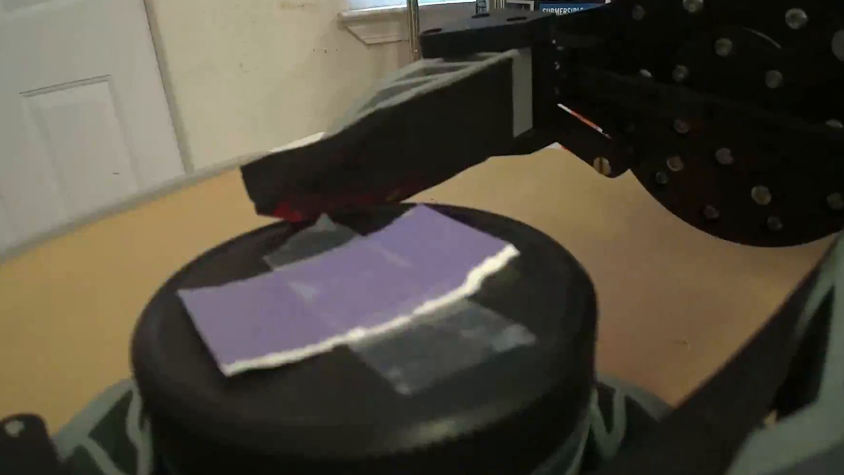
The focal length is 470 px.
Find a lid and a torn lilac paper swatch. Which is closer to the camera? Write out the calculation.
Lid: at (314, 445), depth ≈ 5.0 cm
Torn lilac paper swatch: at (369, 286), depth ≈ 7.5 cm
Compare the depths: 5.0 < 7.5
Closer: lid
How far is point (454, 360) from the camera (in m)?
0.059
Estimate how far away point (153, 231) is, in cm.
28.8
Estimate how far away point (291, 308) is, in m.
0.071
